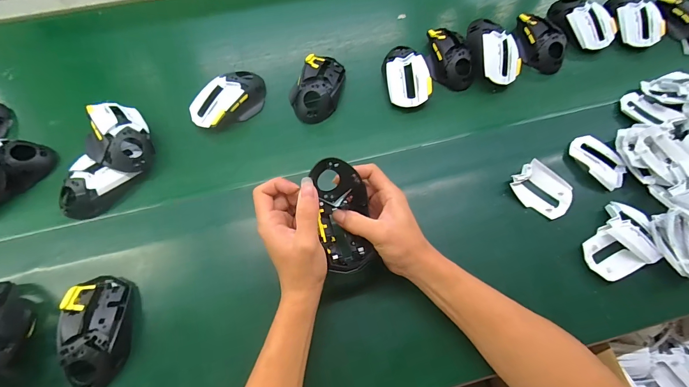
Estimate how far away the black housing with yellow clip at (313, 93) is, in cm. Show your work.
Edge pixels: (329, 57), (305, 123)
True span ≈ 10.8 cm
Span in pixels = √((329 - 305)² + (123 - 57)²) = 70 px
Focal length ≈ 330 px
Depth = focal length · true span / span in pixels = 330 · 10.8 / 70 = 50.9 cm
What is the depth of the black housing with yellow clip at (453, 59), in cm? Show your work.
Edge pixels: (450, 30), (450, 89)
True span ≈ 9.6 cm
Span in pixels = 89 - 30 = 59 px
Depth = focal length · true span / span in pixels = 330 · 9.6 / 59 = 53.7 cm
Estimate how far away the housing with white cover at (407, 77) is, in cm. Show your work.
Edge pixels: (407, 47), (407, 108)
True span ≈ 9.6 cm
Span in pixels = 108 - 47 = 61 px
Depth = focal length · true span / span in pixels = 330 · 9.6 / 61 = 51.9 cm
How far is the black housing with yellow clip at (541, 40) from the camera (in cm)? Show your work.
Edge pixels: (541, 17), (541, 73)
True span ≈ 9.4 cm
Span in pixels = 73 - 17 = 56 px
Depth = focal length · true span / span in pixels = 330 · 9.4 / 56 = 55.4 cm
